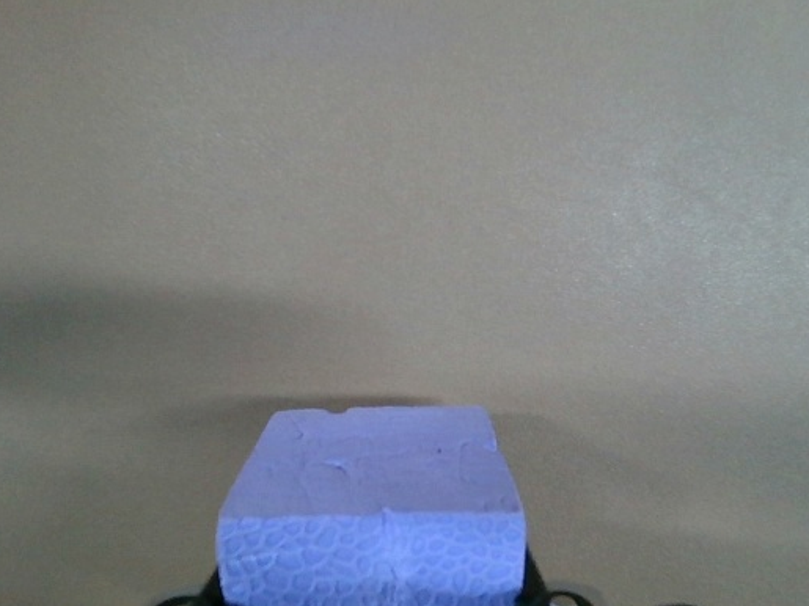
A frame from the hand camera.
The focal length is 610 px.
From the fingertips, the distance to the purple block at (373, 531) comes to 0.06 m.
